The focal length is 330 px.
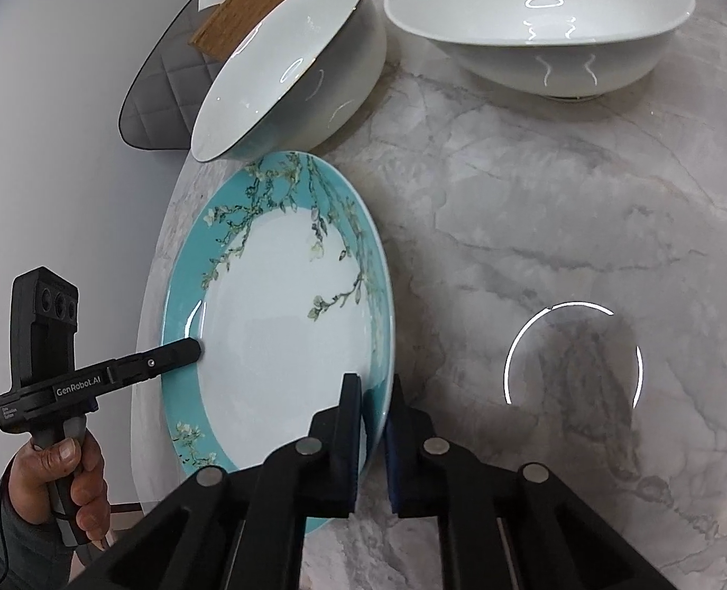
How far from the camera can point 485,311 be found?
11.3 centimetres

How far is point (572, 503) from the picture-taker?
0.05 meters

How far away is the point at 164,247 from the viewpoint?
0.35 meters

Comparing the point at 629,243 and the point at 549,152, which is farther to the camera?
the point at 549,152

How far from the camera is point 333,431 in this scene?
0.09 metres

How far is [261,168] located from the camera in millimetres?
172

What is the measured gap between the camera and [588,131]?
95 mm

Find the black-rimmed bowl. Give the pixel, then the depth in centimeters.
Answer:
(283, 68), 20.0 centimeters

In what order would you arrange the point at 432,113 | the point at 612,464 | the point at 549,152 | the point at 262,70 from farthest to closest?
the point at 262,70, the point at 432,113, the point at 549,152, the point at 612,464

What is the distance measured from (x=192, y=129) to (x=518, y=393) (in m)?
0.78

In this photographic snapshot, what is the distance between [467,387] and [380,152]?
12.1 centimetres

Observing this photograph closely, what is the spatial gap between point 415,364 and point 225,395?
13.7cm

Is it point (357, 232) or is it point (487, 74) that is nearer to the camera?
point (487, 74)

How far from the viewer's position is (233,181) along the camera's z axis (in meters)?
0.19

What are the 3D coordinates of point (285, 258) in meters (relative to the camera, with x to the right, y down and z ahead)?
(-0.044, -0.021, 0.179)

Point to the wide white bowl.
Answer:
(542,26)

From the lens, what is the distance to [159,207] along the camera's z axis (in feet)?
2.36

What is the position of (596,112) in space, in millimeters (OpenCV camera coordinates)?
(95, -76, 92)
